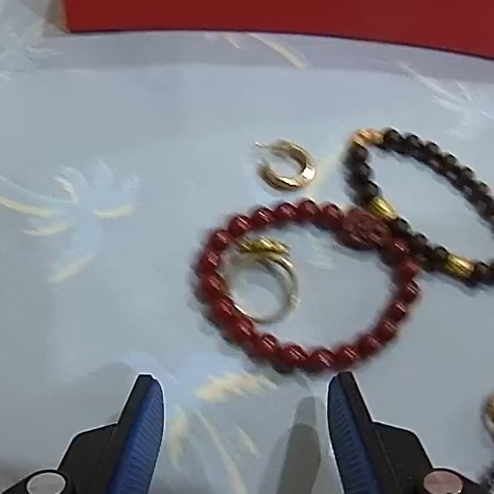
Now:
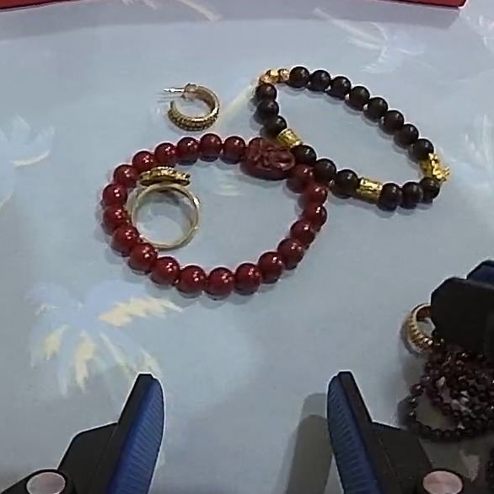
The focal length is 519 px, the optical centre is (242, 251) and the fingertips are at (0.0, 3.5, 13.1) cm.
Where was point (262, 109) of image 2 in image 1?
[356, 174]
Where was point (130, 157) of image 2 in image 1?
[224, 219]
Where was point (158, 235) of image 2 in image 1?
[254, 307]
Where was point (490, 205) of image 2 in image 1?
out of view
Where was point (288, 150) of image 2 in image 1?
[383, 222]
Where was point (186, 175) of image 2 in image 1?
[283, 245]
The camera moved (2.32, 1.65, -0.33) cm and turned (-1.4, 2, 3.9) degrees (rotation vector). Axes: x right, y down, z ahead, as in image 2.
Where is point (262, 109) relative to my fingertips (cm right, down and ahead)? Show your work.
Same point in image 1: (356, 174)
Lens distortion: small
With the camera's turn undone = (356, 174) rotated by (1.4, -2, -3.9) degrees = (332, 155)
Parallax in x = 332 − 262 = 70 px
Pixels from centre = 332 − 242 = 90 px
Depth = (focal length × move right − pixels from centre × move ahead) / parallax = (519 × 2.32 − 90 × (-0.33)) / 70 = (1204.08 − (-29.7)) / 70 = 1233.78 / 70 = 17.6 cm
Right of the camera = (x − centre x) × depth / focal length = (262 − 242) × 17.6 / 519 = 0.7 cm
Down from the camera = (y − centre y) × depth / focal length = (109 − 251) × 17.6 / 519 = -4.8 cm
Offset = (right, down, depth) − fingertips = (0.7, -4.8, 17.6) − (0.0, 3.5, 13.1) = (0.7, -8.3, 4.5) cm
Between the fingers? no
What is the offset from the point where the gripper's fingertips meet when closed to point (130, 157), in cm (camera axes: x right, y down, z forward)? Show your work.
Same point in image 1: (224, 219)
Lens distortion: small
With the camera's turn undone = (224, 219) rotated by (1.4, -2, -3.9) degrees = (203, 208)
Parallax in x = 203 − 130 = 73 px
Pixels from centre = 203 − 242 = -39 px
Depth = (focal length × move right − pixels from centre × move ahead) / parallax = (519 × 2.32 − (-39) × (-0.33)) / 73 = (1204.08 − 12.87) / 73 = 1191.21 / 73 = 16.3 cm
Right of the camera = (x − centre x) × depth / focal length = (130 − 242) × 16.3 / 519 = -3.5 cm
Down from the camera = (y − centre y) × depth / focal length = (157 − 251) × 16.3 / 519 = -3.0 cm
Offset = (right, down, depth) − fingertips = (-3.5, -3.0, 16.3) − (0.0, 3.5, 13.1) = (-3.5, -6.5, 3.2) cm
Between the fingers? no
